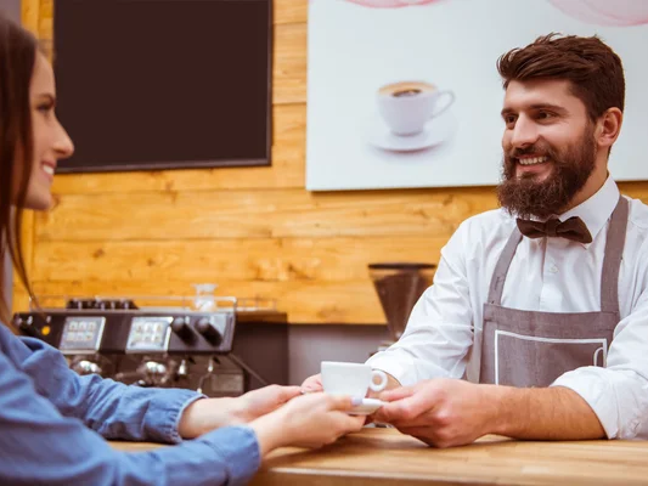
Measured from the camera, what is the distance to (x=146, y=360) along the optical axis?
227cm

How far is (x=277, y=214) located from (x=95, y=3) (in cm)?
113

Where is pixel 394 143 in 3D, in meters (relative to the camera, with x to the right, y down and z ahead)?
(0.24, -0.33, 2.54)

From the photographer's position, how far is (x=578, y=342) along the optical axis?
1.62 metres

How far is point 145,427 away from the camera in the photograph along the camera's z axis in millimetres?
1150

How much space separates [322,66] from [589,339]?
4.64ft

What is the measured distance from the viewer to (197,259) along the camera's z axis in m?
2.75

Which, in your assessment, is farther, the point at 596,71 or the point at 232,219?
the point at 232,219

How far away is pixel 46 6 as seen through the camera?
301cm

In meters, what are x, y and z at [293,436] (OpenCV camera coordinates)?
(-0.04, 0.24, 0.94)

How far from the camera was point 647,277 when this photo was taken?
1.59 meters

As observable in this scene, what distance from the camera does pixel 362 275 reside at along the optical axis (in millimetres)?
2573

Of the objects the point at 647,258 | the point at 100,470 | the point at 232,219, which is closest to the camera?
the point at 100,470

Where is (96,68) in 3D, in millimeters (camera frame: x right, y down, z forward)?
(-882, -677, 2953)

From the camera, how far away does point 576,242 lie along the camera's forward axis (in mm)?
1773

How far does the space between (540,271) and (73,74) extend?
204 centimetres

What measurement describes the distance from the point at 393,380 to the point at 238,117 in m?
1.46

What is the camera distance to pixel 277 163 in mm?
2687

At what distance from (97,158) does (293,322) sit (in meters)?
1.00

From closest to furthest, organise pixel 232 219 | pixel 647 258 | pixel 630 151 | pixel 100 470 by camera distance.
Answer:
pixel 100 470 → pixel 647 258 → pixel 630 151 → pixel 232 219

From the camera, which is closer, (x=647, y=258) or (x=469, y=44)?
(x=647, y=258)

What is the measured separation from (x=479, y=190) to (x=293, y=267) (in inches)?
27.1

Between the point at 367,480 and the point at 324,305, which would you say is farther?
the point at 324,305
